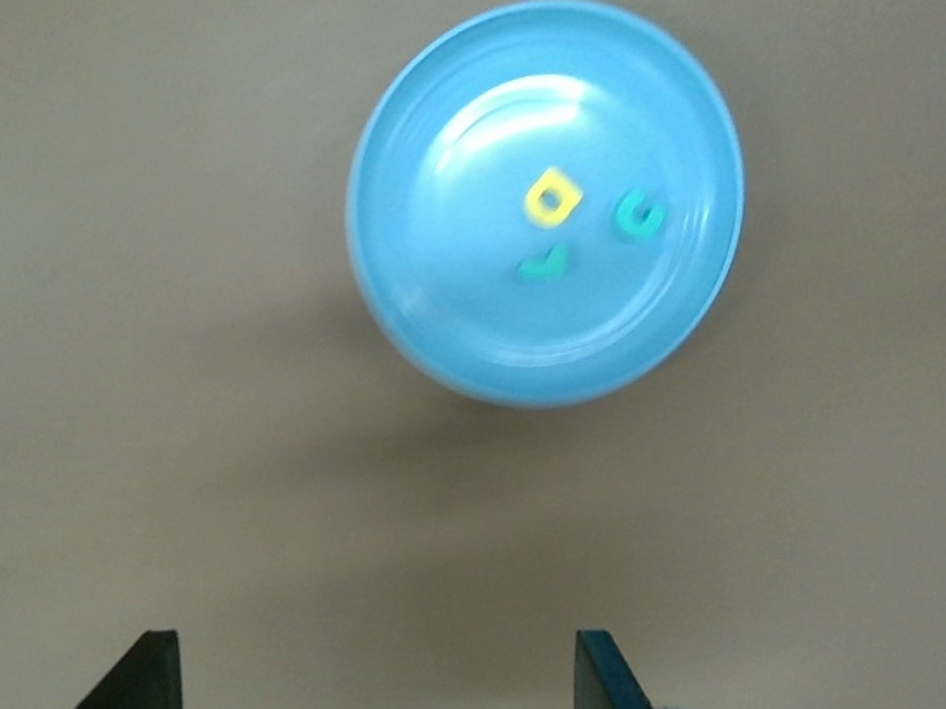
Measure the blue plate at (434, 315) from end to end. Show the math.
Physical span: about 20.1 cm
Opposite edges: (452, 388), (637, 18)
Apparent span = sqrt((637 - 452)^2 + (388 - 18)^2) = 414 px
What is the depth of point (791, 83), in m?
0.335
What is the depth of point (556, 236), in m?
0.357
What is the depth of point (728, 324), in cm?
37.4
